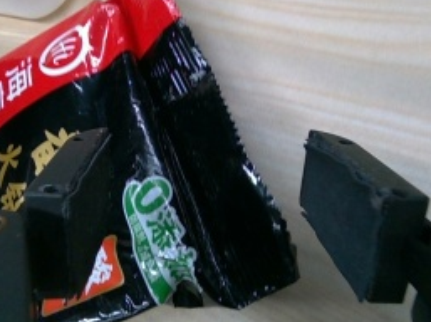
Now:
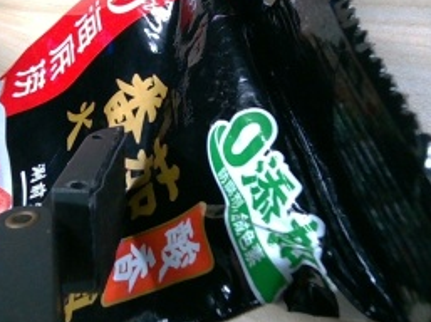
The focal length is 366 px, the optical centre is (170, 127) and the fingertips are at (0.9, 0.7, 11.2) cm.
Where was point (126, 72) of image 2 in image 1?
[54, 125]
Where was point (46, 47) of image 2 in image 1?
out of view
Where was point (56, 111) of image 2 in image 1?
out of view
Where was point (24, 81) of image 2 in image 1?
out of view
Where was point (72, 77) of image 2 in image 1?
[2, 121]
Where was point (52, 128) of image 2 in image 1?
out of view
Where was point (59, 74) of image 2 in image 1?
out of view
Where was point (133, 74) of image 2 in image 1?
[59, 128]
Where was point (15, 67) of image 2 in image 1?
out of view
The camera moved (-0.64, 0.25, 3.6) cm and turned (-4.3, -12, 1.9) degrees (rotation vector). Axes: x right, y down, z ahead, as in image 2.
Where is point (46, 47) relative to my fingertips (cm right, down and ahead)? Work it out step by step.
Match in image 1: out of view, so can't triangulate
Estimated depth ~ 14.7 cm
Right of the camera = (x - centre x) * depth / focal length = (46 - 170) * 14.7 / 366 = -5.0 cm
Down from the camera = (y - centre y) * depth / focal length = (47 - 127) * 14.7 / 366 = -3.2 cm
From the fingertips = (right, down, depth) - fingertips = (-5.0, -3.2, 14.7) - (0.9, 0.7, 11.2) = (-5.9, -3.9, 3.5) cm
Would the fingertips close on that exact spot? no
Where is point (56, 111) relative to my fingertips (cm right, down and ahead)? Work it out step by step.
Match in image 1: out of view, so can't triangulate
Estimated depth ~ 13.6 cm
Right of the camera = (x - centre x) * depth / focal length = (56 - 170) * 13.6 / 366 = -4.2 cm
Down from the camera = (y - centre y) * depth / focal length = (111 - 127) * 13.6 / 366 = -0.6 cm
From the fingertips = (right, down, depth) - fingertips = (-4.2, -0.6, 13.6) - (0.9, 0.7, 11.2) = (-5.1, -1.3, 2.4) cm
Would the fingertips close on that exact spot? no
